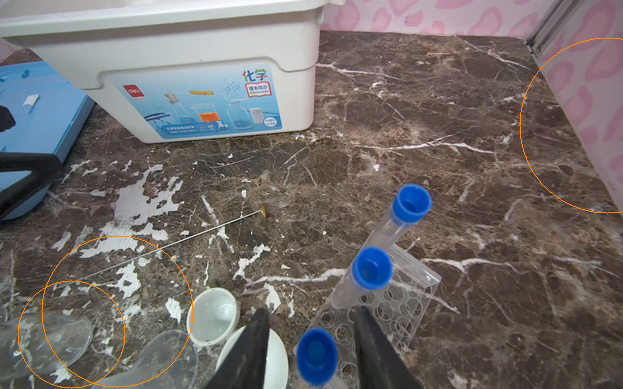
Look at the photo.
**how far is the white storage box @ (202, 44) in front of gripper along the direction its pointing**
For the fingertips to be even with the white storage box @ (202, 44), the arm must advance 194 mm.

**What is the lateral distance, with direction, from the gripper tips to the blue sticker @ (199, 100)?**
The lateral offset of the blue sticker @ (199, 100) from the gripper fingertips is 135 mm left.

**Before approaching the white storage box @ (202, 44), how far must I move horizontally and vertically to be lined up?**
The lateral and vertical move bringing the gripper in line with the white storage box @ (202, 44) is 103 mm left and 116 mm up.

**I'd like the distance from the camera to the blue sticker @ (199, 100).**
The camera sees the blue sticker @ (199, 100) at a depth of 273 mm.

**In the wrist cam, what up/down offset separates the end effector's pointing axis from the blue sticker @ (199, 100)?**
In tool coordinates, the vertical delta from the gripper's pointing axis to the blue sticker @ (199, 100) is 63 mm up.

